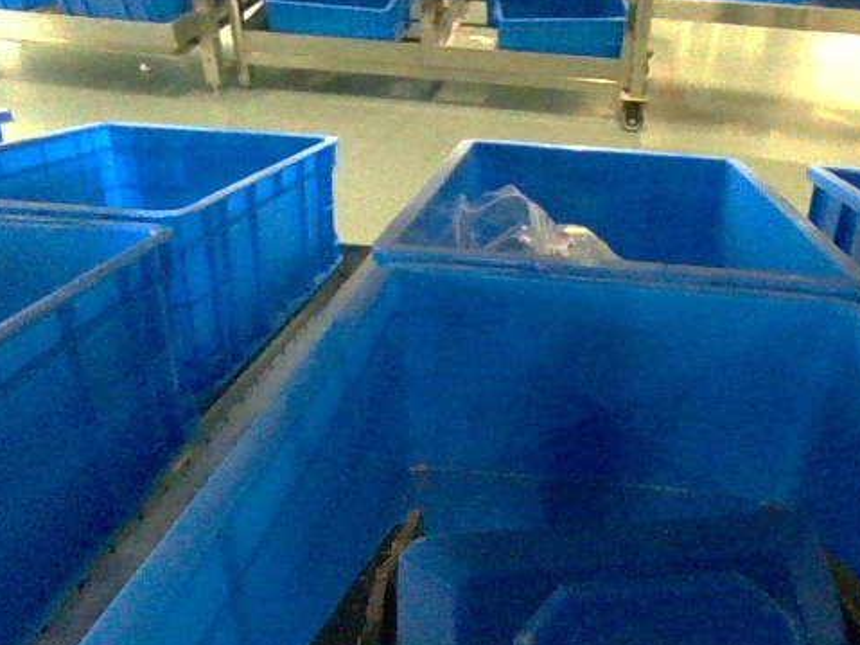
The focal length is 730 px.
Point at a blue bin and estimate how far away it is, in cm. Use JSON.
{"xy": [744, 243], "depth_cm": 77.0}
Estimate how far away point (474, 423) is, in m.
0.519
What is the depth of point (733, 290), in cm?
47.0
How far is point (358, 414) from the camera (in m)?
0.399
